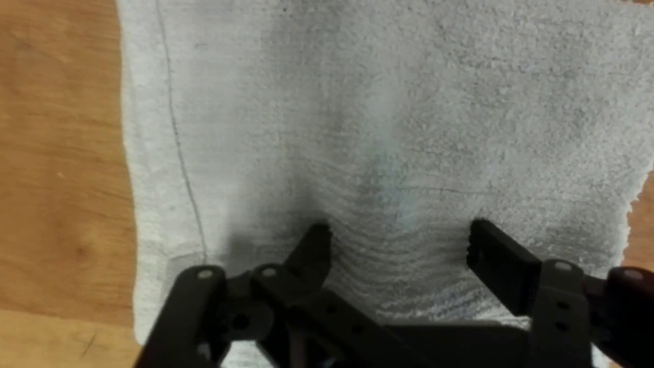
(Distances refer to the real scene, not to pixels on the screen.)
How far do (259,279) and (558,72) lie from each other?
134 mm

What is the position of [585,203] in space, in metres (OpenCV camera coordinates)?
(0.106, 0.007, 0.154)

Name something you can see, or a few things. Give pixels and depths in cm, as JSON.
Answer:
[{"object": "fuzzy white towel", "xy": [398, 128], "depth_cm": 14.4}]

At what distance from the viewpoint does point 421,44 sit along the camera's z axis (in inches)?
5.49

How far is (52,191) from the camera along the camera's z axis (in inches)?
5.87

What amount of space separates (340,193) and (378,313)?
0.183ft

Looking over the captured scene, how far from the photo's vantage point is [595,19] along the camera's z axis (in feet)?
0.466

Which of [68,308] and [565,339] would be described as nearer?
[565,339]

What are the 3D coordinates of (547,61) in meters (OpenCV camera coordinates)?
(0.083, -0.048, 0.143)

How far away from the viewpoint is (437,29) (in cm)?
13.9

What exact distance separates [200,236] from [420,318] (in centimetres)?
10.0

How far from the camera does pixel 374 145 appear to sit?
0.476 feet

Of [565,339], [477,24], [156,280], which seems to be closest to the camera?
[565,339]

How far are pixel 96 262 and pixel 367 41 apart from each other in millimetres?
143

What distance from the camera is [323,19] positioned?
5.35 inches

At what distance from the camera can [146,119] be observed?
0.463ft

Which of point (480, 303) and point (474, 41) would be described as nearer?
point (474, 41)

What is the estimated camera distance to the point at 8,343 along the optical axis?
0.166 meters
